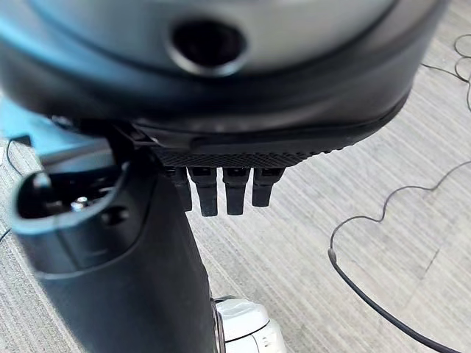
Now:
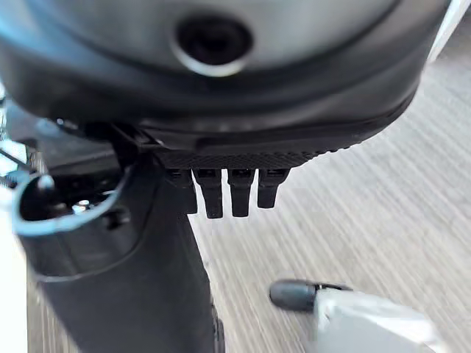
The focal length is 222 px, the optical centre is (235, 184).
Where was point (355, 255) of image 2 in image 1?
[244, 263]
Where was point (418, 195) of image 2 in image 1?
[283, 196]
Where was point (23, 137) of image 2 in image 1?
moved
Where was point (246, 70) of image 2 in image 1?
moved
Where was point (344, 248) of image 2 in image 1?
[234, 259]
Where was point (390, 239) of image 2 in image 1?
[268, 240]
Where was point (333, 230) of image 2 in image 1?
[222, 246]
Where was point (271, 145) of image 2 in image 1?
on the gripper
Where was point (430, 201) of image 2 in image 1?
[291, 199]
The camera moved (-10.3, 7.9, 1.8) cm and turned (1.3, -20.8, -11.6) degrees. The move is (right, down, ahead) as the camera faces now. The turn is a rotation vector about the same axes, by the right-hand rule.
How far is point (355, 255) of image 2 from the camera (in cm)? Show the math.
In image 1: (244, 263)
Lens distortion: small
With the camera's turn undone = (244, 263) rotated by (-1.3, 20.8, 11.6) degrees = (311, 283)
Shift in x = 311 - 355 = -44 px
Pixels from centre = 311 - 235 = 76 px
Depth = (focal length * move right - pixels from centre * move ahead) / shift = (222 * (-10.3) - 76 * 1.8) / (-44) = (-2286.6 - 136.8) / (-44) = -2423.4 / (-44) = 55.1 cm
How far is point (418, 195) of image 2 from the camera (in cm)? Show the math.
In image 1: (283, 196)
Lens distortion: small
With the camera's turn undone = (283, 196) rotated by (-1.3, 20.8, 11.6) degrees = (374, 224)
Shift in x = 374 - 418 = -44 px
Pixels from centre = 374 - 235 = 139 px
Depth = (focal length * move right - pixels from centre * move ahead) / shift = (222 * (-10.3) - 139 * 1.8) / (-44) = (-2286.6 - 250.2) / (-44) = -2536.8 / (-44) = 57.7 cm
